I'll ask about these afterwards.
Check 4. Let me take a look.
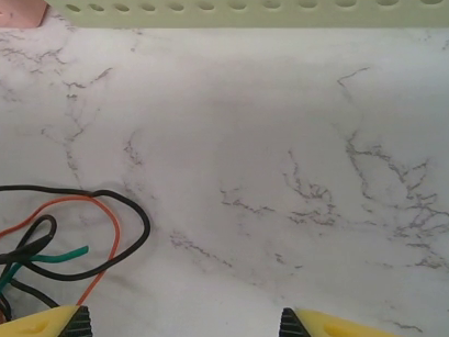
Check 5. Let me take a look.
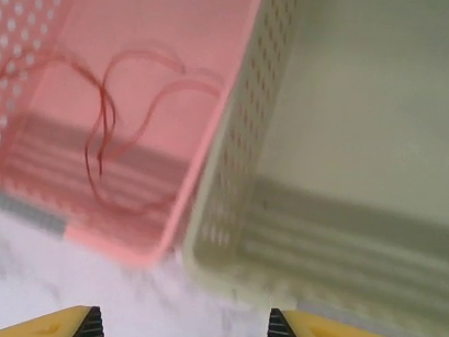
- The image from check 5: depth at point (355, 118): 310mm
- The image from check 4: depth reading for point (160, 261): 187mm
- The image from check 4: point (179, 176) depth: 196mm
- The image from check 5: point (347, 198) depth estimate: 299mm
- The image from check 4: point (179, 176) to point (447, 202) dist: 106mm
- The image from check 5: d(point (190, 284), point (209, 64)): 169mm
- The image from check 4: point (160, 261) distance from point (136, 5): 117mm
